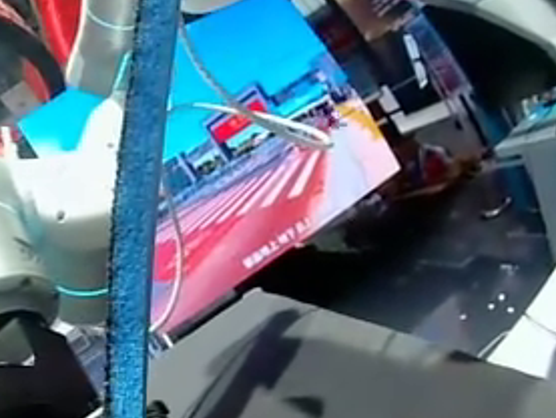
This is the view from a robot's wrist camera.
Please tell me whether the insole at (127, 322) or the spot at (334, 316) is farther from the camera. Format: JSON
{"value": "spot at (334, 316)"}
nearer the camera? the spot at (486, 352) or the spot at (454, 195)
Format: JSON
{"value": "spot at (486, 352)"}
The insole at (127, 322) from the spot at (334, 316), distance, in centimeters? Format: JSON
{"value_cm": 56.3}
I'd like the distance from the camera to the spot at (41, 127). Measure in centimeters. Format: JSON
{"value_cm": 193.4}
Tell me how far into the scene the spot at (3, 210) sits, measured from the camera. Measure in centimeters. Format: JSON
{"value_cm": 23.7}
